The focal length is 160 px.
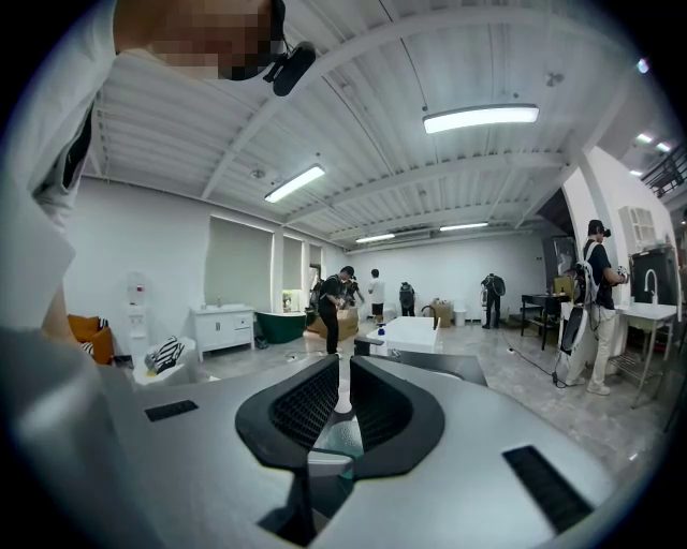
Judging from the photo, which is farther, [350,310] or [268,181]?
[350,310]

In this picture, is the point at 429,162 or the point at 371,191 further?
the point at 371,191

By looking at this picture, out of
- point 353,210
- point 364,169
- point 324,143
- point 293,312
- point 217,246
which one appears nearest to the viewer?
point 324,143

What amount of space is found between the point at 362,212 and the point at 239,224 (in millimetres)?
2742

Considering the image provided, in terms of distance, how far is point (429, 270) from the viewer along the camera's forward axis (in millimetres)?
4257

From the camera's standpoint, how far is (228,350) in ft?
7.745

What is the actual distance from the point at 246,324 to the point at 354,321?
228.9 centimetres

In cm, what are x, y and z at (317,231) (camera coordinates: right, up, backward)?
(-82.6, 129.4, -454.6)

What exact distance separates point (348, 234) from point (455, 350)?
3830mm

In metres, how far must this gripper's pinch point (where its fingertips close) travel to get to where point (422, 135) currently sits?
2.402

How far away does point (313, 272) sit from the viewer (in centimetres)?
466.8

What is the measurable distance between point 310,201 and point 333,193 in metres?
0.532

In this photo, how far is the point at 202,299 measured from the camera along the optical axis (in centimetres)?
230.0

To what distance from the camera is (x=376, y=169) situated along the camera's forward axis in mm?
2210

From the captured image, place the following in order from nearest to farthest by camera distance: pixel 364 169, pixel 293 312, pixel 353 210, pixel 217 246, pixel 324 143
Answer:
1. pixel 324 143
2. pixel 364 169
3. pixel 217 246
4. pixel 353 210
5. pixel 293 312

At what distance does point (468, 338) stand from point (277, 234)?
4866mm

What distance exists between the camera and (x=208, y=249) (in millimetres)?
2459

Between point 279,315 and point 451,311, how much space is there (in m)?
4.228

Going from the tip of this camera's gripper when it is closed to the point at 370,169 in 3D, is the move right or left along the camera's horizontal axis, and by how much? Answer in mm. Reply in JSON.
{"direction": "right", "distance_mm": 392}

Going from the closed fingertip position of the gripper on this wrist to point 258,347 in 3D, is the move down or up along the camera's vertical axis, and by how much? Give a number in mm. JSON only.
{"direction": "down", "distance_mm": 1307}

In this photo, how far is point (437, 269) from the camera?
13.660ft

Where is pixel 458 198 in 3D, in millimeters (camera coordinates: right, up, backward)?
(2352, 1604, -2789)

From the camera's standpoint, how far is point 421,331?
1803 mm

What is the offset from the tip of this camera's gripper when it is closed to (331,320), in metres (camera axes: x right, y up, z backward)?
(-0.208, -0.599, -2.217)

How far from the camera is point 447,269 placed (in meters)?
4.040

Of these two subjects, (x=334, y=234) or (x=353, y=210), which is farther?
(x=334, y=234)

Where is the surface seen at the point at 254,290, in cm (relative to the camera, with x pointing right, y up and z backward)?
(-199.2, -31.4, -327.6)
